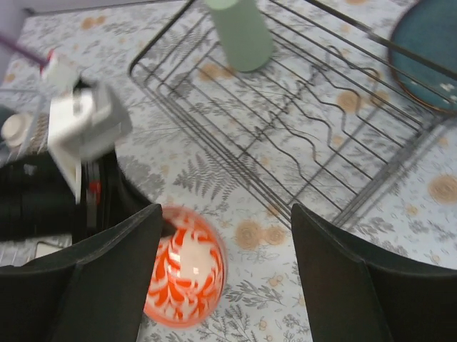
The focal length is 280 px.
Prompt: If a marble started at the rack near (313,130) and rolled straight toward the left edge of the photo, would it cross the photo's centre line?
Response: Yes.

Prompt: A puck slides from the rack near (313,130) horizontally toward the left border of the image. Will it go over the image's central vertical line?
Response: Yes.

